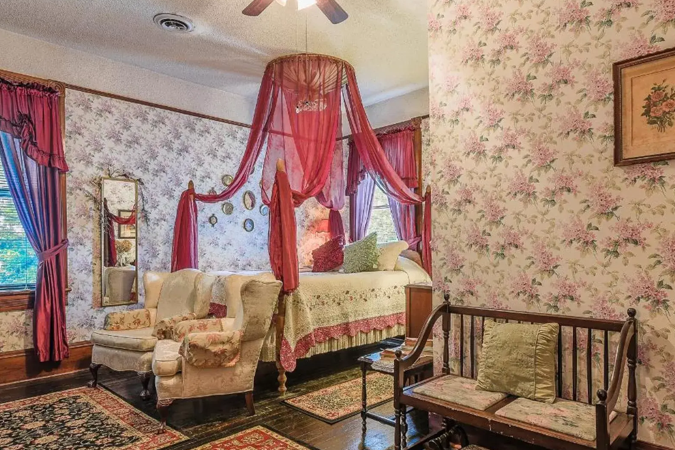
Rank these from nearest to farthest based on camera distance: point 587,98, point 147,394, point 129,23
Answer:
point 587,98
point 147,394
point 129,23

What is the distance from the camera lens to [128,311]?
4.15m

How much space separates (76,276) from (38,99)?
1.73 m

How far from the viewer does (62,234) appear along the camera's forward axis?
438 centimetres

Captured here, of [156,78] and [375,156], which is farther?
[156,78]

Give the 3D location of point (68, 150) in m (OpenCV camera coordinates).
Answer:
(-2.69, -0.74, 4.56)

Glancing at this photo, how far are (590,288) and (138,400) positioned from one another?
3.34 meters

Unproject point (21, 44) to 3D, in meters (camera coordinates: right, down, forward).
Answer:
(-3.00, -1.70, 4.39)

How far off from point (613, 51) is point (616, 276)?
1.08 metres

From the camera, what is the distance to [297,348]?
3.80 m

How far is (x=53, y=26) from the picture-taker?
4232mm

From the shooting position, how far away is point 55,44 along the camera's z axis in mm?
4579

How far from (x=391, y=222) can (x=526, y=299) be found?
12.9ft

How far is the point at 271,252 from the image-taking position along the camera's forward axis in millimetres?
3708

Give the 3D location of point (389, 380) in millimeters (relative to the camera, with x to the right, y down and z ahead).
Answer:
(481, 1427, 3969)

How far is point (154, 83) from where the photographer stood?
17.3 ft

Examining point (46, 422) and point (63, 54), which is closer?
point (46, 422)

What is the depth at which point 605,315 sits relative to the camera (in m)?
2.13

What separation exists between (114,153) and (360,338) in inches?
129

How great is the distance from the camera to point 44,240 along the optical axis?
13.9 feet

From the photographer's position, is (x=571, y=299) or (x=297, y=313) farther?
(x=297, y=313)

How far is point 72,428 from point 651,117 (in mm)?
3864

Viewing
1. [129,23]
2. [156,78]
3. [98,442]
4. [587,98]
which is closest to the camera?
[587,98]
